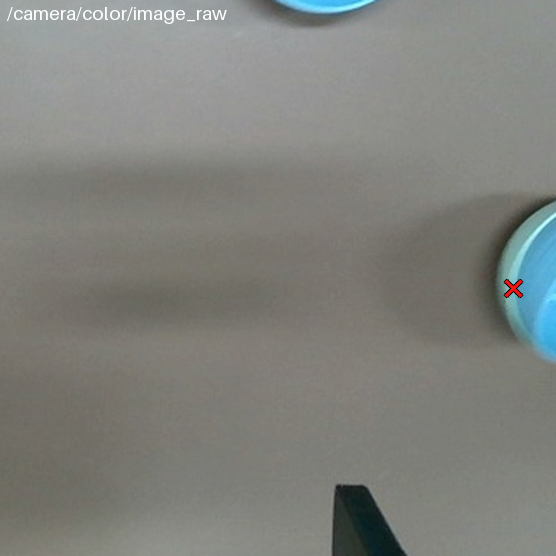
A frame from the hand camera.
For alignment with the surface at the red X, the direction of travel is right.
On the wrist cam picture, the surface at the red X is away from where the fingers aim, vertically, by 0.7 cm up.
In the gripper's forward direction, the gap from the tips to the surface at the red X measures 32.3 cm.
